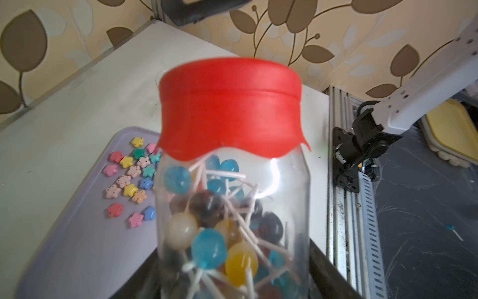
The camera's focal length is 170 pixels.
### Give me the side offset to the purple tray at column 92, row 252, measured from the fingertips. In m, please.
left: 0.236 m

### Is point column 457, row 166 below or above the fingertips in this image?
above

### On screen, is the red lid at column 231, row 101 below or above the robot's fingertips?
above

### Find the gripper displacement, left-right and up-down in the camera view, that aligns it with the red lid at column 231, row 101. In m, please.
left: 0.002 m / up: 0.076 m

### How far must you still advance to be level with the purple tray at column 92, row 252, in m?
0.107 m

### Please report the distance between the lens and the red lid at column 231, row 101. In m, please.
0.056 m

